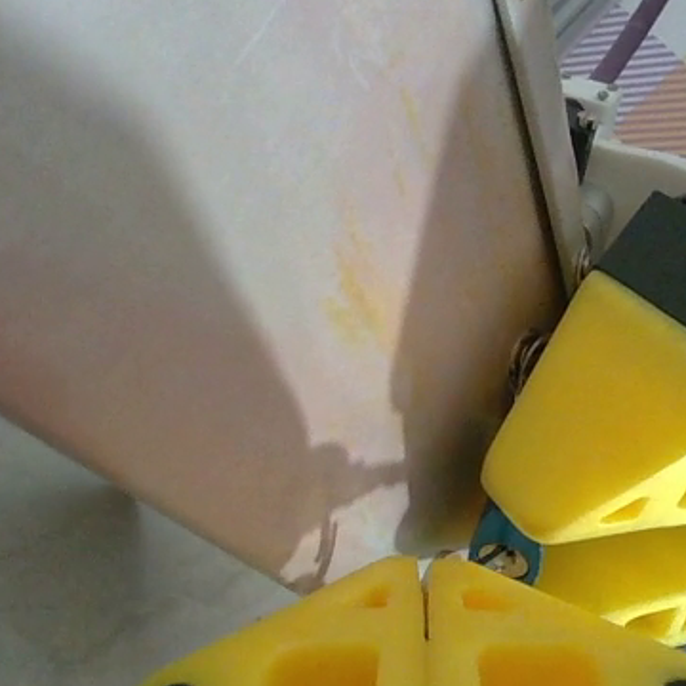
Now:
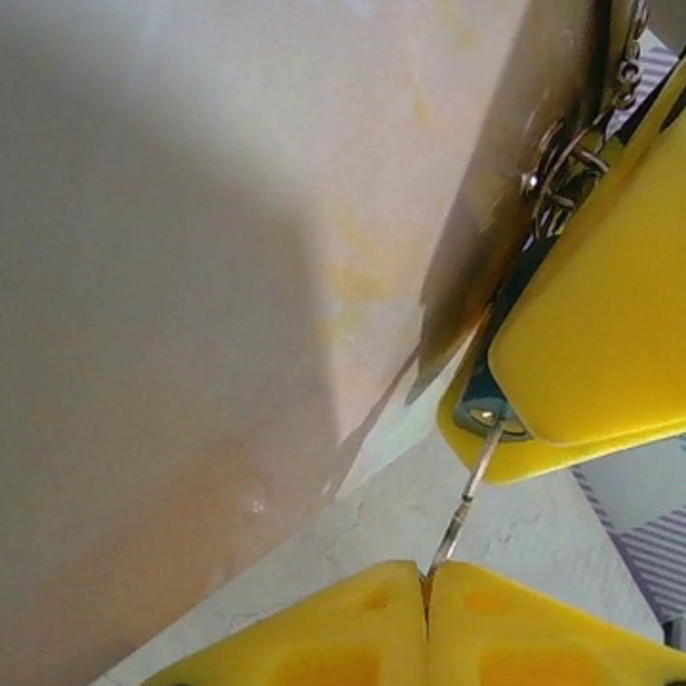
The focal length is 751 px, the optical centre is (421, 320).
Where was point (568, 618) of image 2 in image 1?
on the gripper
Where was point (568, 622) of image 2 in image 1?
on the gripper
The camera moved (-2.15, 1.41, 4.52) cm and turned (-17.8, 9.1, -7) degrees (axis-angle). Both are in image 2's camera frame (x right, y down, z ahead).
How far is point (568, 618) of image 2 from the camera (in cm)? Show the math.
Same point in image 1: it moves with the camera, so can't triangulate
Depth: about 7.5 cm
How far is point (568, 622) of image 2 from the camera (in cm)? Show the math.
Same point in image 1: it moves with the camera, so can't triangulate
Depth: about 7.4 cm
